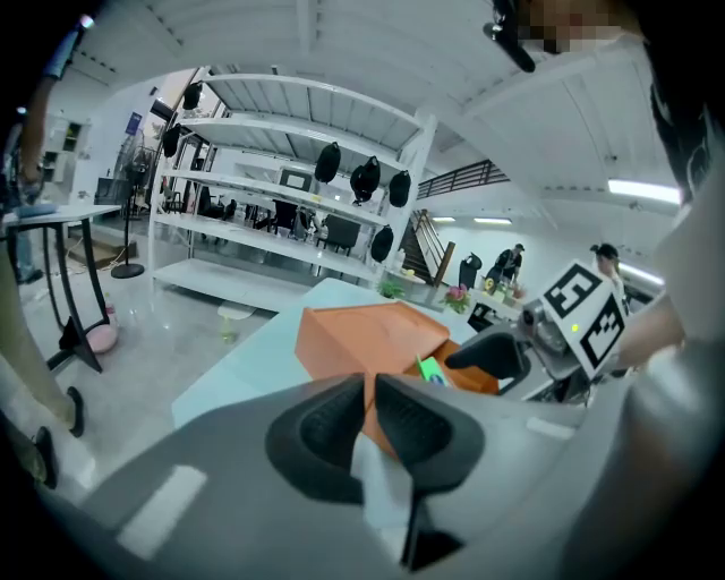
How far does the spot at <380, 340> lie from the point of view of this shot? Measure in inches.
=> 8.6 in
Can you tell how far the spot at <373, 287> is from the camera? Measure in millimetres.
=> 1324 mm
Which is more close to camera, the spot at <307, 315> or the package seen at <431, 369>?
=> the package seen at <431, 369>
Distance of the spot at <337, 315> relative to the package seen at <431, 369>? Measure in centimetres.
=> 14.2 cm
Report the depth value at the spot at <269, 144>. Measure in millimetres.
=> 1093 mm
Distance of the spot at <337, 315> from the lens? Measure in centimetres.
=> 24.0 cm
